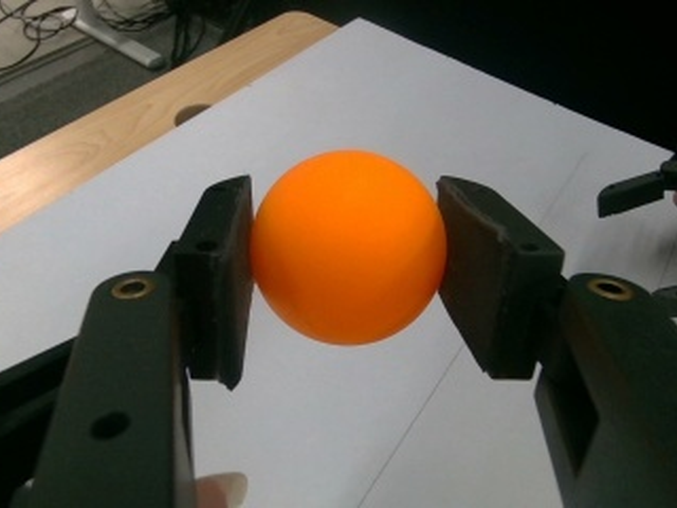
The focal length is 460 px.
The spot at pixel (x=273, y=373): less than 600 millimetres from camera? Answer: yep
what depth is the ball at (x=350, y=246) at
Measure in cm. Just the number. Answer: 8.9
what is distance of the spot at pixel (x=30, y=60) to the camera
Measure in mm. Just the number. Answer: 1632
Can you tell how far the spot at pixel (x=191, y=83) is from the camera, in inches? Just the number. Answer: 19.2
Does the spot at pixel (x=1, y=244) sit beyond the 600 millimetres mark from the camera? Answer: nope
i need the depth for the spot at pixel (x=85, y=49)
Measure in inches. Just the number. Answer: 67.5
